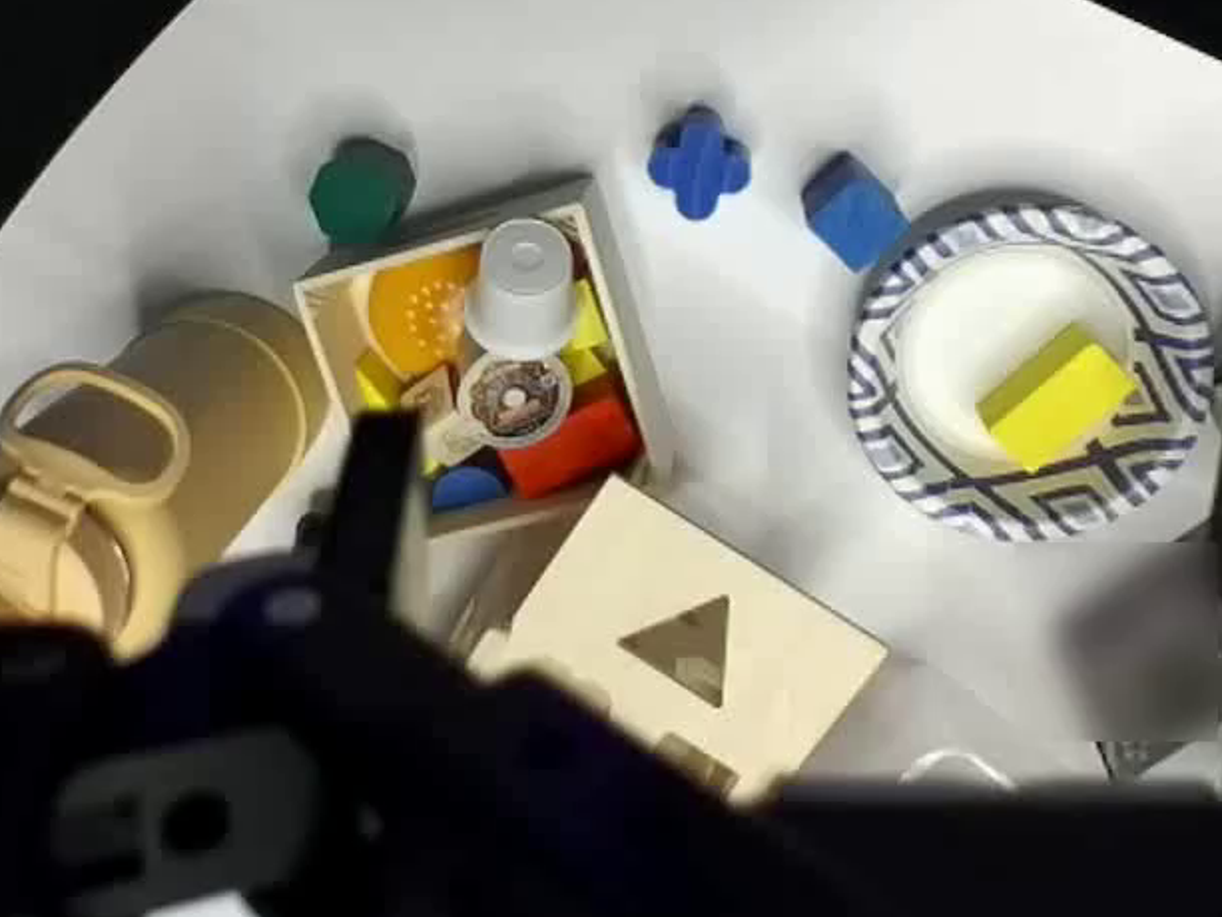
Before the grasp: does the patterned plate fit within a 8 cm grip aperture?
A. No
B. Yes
A
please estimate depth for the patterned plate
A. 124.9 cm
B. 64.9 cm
B
